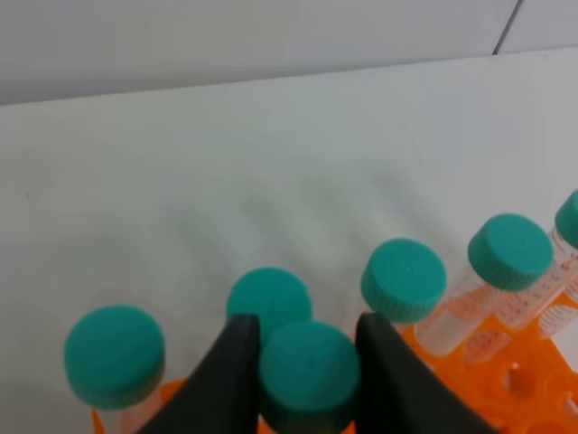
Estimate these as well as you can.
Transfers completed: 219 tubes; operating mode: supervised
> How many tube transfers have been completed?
A total of 219 tube transfers have been completed.
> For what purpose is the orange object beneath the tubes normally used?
Holding tubes upright
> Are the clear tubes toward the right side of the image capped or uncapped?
The clear tubes toward the right side are capped.
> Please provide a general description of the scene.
Several clear tubes with teal tops stand in an orange holder on a pale, smooth surface. The dark jaws of a gripper are visible at the lower edge, with one of the teal tops positioned between them.
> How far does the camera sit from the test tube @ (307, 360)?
4.2 inches
